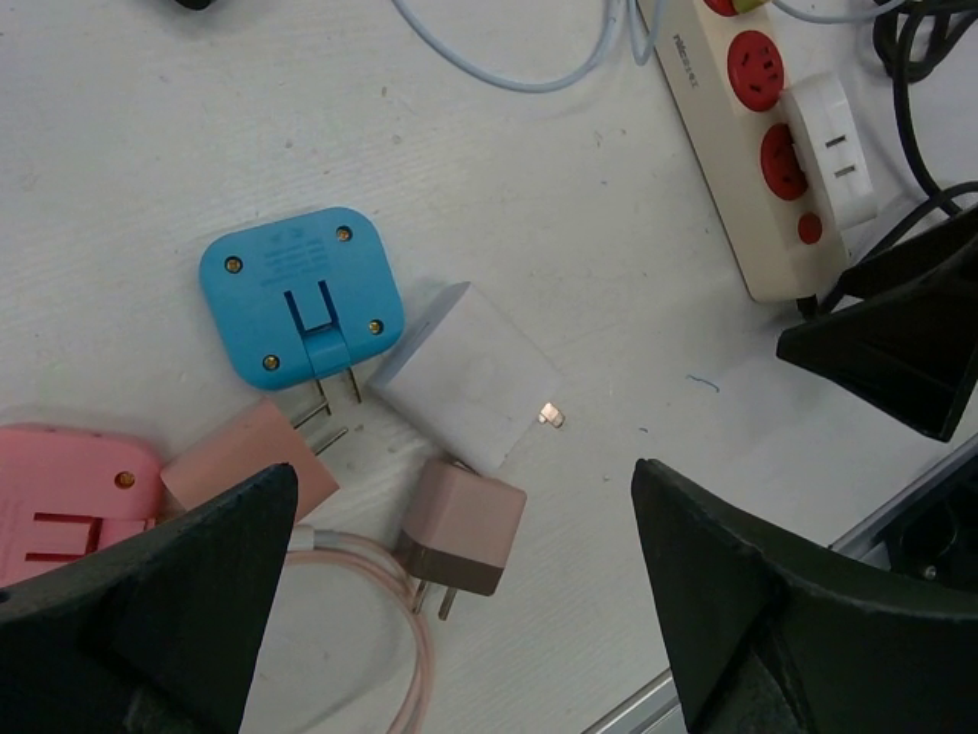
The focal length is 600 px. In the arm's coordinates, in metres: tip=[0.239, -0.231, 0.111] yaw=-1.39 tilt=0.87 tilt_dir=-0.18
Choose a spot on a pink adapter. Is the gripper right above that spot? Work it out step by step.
Pink adapter: pixel (61, 497)
Spot straight below the gripper: (377, 422)
Gap right in the picture ≈ -0.103 m
Gap up in the picture ≈ -0.018 m
Picture right, in the arm's axes = (cos(yaw), sin(yaw)) = (cos(-1.39), sin(-1.39)) = (0.180, -0.984)
Picture up, in the arm's axes = (-sin(yaw), cos(yaw)) = (0.984, 0.180)
Move = gap right × picture right + gap up × picture up = -0.103 × (0.180, -0.984) + (-0.018) × (0.984, 0.180) = (-0.036, 0.098) m
Target = tip + move = (0.239, -0.231) + (-0.036, 0.098) = (0.203, -0.133) m
Length of the move = √((-0.036)² + 0.098²) = 0.104 m
Lined up (within 0.02 m)? 0.104 ≥ 0.02, so no
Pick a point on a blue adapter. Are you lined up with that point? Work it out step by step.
Blue adapter: pixel (301, 294)
Spot straight below the gripper: (377, 422)
Gap right in the picture ≈ -0.031 m
Gap up in the picture ≈ 0.048 m
Picture right, in the arm's axes = (cos(yaw), sin(yaw)) = (cos(-1.39), sin(-1.39)) = (0.180, -0.984)
Picture up, in the arm's axes = (-sin(yaw), cos(yaw)) = (0.984, 0.180)
Move = gap right × picture right + gap up × picture up = -0.031 × (0.180, -0.984) + 0.048 × (0.984, 0.180) = (0.042, 0.039) m
Target = tip + move = (0.239, -0.231) + (0.042, 0.039) = (0.281, -0.192) m
Length of the move = √(0.042² + 0.039²) = 0.057 m
Lined up (within 0.02 m)? 0.057 ≥ 0.02, so no
